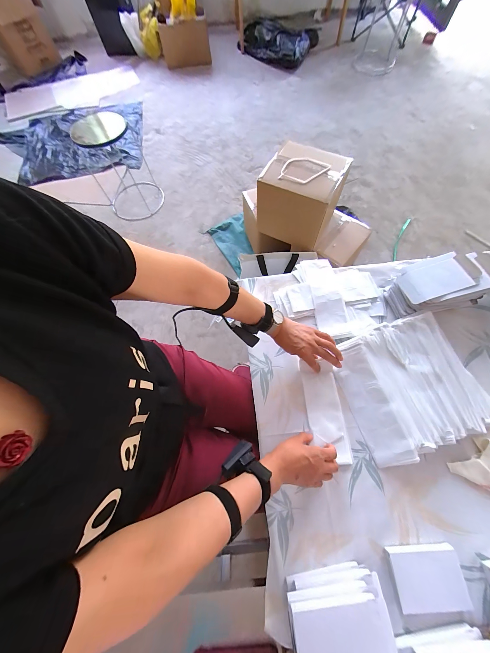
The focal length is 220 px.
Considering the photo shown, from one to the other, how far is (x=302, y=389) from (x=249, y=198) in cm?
106.1

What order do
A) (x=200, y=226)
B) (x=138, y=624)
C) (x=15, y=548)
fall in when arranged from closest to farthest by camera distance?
(x=15, y=548)
(x=138, y=624)
(x=200, y=226)

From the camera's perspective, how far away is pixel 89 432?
213 millimetres

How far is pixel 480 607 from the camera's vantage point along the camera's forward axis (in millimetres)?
412

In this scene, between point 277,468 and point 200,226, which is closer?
point 277,468

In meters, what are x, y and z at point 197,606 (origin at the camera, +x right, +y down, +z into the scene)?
(-0.099, 0.585, 0.467)

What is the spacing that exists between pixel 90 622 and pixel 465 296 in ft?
2.738

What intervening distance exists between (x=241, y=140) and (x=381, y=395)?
199.2 centimetres

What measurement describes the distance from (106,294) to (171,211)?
1586mm

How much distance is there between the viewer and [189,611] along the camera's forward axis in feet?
1.531

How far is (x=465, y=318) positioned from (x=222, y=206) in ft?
4.763

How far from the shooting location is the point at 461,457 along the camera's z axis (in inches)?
19.19

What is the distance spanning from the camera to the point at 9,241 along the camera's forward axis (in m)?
0.171

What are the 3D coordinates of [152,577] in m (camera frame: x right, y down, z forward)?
(-0.101, 0.275, 0.245)

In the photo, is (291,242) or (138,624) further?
(291,242)

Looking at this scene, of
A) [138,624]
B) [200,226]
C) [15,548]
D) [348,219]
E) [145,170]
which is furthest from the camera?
[145,170]

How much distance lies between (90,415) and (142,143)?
7.923ft

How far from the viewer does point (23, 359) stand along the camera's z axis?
0.168m

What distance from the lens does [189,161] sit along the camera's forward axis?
5.700ft

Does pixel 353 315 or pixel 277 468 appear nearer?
pixel 277 468

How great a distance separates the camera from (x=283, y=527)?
1.524 ft

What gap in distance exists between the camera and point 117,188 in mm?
1640

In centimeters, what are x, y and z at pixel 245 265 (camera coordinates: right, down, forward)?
(0.2, -30.1, 109.6)
